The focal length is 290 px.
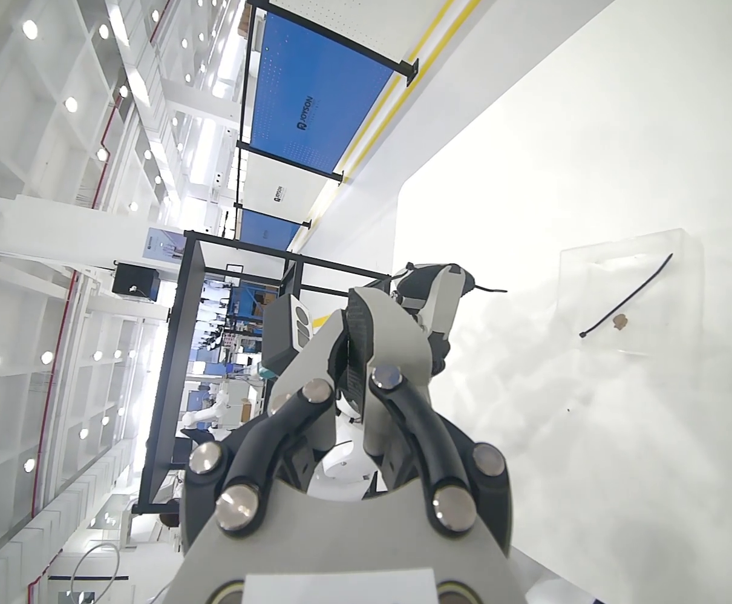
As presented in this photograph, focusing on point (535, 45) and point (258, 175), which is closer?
point (535, 45)

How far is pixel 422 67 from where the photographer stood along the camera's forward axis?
2.02 meters

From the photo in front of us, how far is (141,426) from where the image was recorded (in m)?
4.48

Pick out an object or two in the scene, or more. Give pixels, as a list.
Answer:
- clear plastic sheet (664, 333)

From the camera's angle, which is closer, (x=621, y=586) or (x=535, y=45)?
(x=621, y=586)

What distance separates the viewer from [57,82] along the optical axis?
2.28m

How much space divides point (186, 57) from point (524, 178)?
548.8cm

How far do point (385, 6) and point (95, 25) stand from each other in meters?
3.08

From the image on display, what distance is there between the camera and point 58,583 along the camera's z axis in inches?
111.65

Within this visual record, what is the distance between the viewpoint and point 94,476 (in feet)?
12.09

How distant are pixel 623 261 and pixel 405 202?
476mm

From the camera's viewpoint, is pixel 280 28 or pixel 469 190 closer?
pixel 469 190

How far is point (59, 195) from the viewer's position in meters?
2.82

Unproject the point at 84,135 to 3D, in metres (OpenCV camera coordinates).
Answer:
(-3.096, -1.828, 2.859)

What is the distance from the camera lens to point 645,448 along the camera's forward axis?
0.23 meters

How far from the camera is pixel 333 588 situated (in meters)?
0.05

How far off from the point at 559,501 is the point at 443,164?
544 millimetres

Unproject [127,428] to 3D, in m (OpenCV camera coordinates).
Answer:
(-3.849, 2.069, 4.390)
